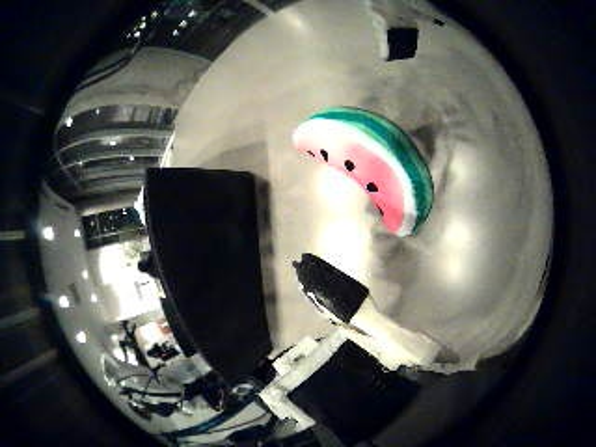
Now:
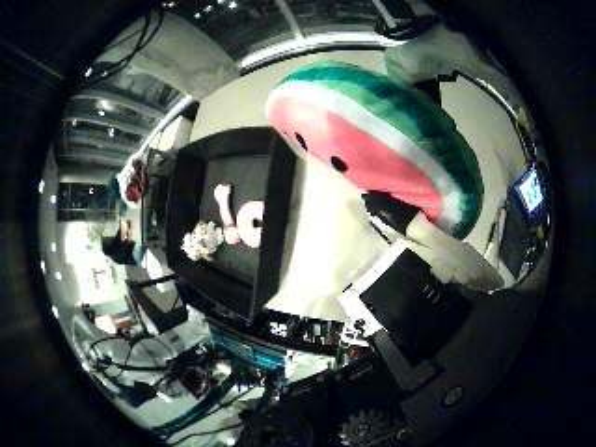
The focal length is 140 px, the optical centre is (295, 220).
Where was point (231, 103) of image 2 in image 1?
[194, 113]
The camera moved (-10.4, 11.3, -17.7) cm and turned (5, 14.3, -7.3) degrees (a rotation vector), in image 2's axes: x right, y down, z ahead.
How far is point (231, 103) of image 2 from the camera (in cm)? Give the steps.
In image 1: (194, 113)
Lens distortion: too large to triangulate
Depth by eye ~ 45.3 cm
